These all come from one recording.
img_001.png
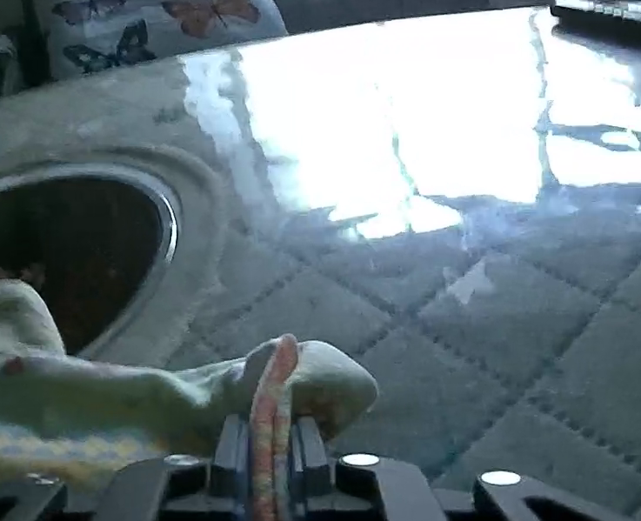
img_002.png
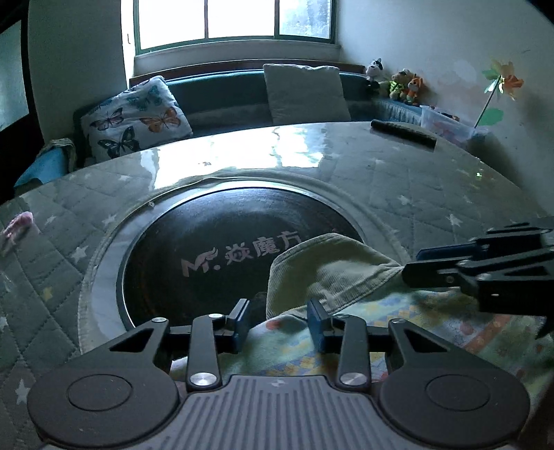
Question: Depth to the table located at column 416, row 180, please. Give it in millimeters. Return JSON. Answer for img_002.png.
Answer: {"estimate_mm": 345}

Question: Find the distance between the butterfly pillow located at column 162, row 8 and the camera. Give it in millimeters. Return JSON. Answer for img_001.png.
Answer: {"estimate_mm": 1559}

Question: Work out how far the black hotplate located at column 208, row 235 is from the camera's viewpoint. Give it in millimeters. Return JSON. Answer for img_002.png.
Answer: {"estimate_mm": 249}

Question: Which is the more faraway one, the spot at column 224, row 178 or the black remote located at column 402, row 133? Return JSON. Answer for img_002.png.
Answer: {"estimate": "black remote located at column 402, row 133"}

